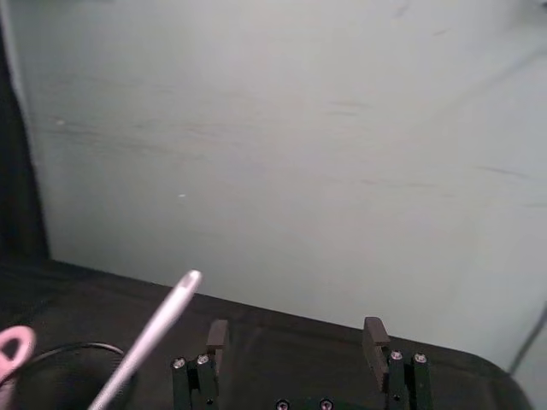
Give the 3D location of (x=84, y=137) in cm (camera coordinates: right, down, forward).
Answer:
(-46.5, -16.9, 82.3)

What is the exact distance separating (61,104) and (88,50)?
15.5 cm

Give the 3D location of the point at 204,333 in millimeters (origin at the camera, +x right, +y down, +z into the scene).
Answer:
(-86, 162, 425)

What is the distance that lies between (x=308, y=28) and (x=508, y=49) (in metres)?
0.351

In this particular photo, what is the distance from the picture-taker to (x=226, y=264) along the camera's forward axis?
0.843 m

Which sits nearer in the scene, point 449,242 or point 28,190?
point 449,242

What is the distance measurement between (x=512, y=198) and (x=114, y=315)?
0.722 meters

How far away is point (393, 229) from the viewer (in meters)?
0.720

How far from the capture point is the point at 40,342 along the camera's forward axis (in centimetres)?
39.2

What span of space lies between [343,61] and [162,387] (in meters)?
0.603

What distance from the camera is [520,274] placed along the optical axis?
0.690 meters

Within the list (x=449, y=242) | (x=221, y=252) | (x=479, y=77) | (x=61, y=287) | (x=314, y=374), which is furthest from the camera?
(x=221, y=252)

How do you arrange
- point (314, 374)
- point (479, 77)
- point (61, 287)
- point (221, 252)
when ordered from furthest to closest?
1. point (221, 252)
2. point (479, 77)
3. point (61, 287)
4. point (314, 374)

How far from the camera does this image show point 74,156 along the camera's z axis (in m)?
0.848

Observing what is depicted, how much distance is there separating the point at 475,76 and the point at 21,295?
809 millimetres

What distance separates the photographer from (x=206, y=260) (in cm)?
85.1

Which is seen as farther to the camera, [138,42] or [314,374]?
[138,42]

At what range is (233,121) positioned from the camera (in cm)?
72.6

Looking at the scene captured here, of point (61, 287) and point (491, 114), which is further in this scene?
point (491, 114)

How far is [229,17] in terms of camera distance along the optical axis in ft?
2.167

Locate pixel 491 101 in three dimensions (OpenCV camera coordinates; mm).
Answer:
(396, -189, 604)

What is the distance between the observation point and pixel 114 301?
0.467 meters

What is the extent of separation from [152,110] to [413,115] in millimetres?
556
